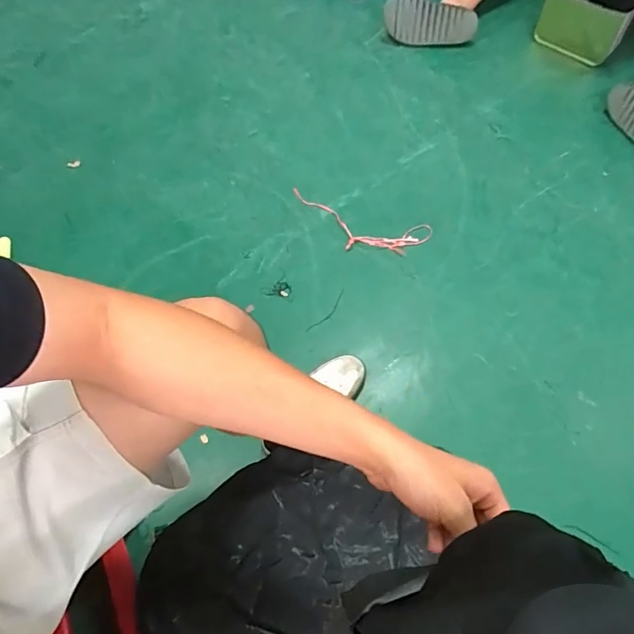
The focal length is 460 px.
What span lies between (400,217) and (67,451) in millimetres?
939

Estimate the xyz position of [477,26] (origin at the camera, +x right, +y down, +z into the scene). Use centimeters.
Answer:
(49.2, -87.1, 147.2)

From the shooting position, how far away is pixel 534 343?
98.5 cm

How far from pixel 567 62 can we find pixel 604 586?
1.627m

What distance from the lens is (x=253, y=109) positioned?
1381mm

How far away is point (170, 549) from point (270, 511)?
0.138 metres

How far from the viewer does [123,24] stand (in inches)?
66.22

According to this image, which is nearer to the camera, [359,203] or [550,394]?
[550,394]

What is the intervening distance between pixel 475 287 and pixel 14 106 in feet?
4.816

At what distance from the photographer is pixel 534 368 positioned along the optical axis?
37.60 inches

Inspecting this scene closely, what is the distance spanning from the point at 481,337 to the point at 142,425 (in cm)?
77.0

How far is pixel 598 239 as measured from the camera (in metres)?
1.118

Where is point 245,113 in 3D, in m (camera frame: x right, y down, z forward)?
(-0.195, -0.560, 1.377)

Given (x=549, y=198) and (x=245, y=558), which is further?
(x=549, y=198)

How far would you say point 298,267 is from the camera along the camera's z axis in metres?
1.115

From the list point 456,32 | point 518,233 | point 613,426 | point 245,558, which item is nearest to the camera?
point 245,558

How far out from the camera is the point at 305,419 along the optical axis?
0.362 m

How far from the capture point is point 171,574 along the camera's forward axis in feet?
1.878

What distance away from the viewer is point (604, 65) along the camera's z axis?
1412mm

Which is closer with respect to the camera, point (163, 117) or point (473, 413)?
point (473, 413)

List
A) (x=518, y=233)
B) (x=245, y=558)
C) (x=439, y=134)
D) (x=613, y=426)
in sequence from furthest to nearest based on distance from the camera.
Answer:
(x=439, y=134), (x=518, y=233), (x=613, y=426), (x=245, y=558)

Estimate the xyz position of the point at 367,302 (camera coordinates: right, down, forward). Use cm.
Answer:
(11.9, -2.5, 105.8)

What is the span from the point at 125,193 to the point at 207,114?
0.332 metres
